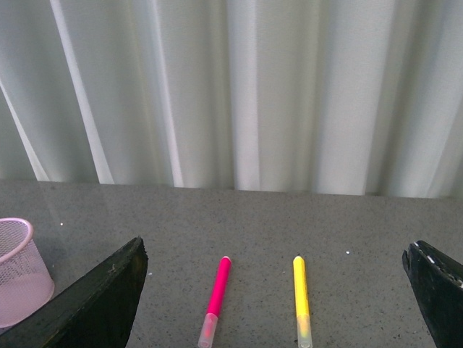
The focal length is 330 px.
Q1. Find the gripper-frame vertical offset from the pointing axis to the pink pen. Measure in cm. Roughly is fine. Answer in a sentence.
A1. Shift 27 centimeters down to line up.

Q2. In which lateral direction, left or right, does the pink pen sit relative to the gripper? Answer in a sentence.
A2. It's left for the pink pen.

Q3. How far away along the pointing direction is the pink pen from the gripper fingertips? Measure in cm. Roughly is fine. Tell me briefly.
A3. Looks like 15 centimeters.

